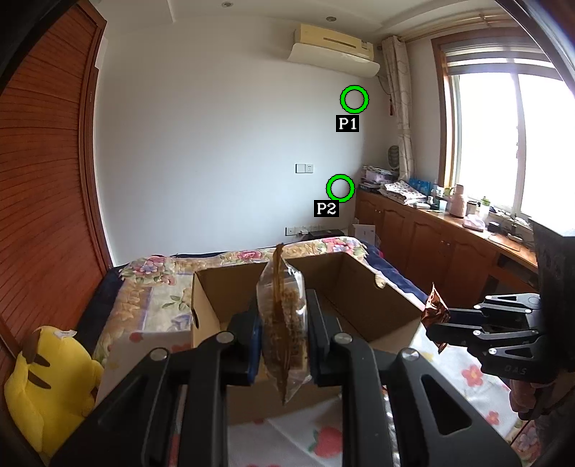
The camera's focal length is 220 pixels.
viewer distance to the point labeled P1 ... 1.78 meters
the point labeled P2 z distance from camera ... 2.10 meters
